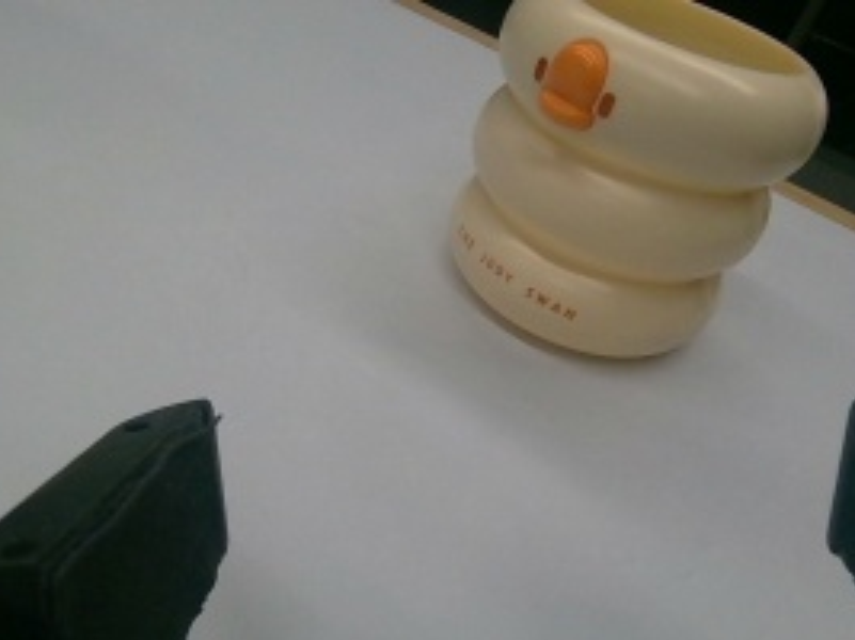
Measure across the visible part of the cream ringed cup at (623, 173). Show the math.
Actual size ~ 9.5 cm
Opposite edges: (476, 134), (767, 212)
Size in the image = sqrt((767 - 476)**2 + (212 - 134)**2) = 301 px
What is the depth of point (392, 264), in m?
0.254
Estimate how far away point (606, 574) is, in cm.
17.8
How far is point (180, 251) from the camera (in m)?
0.228
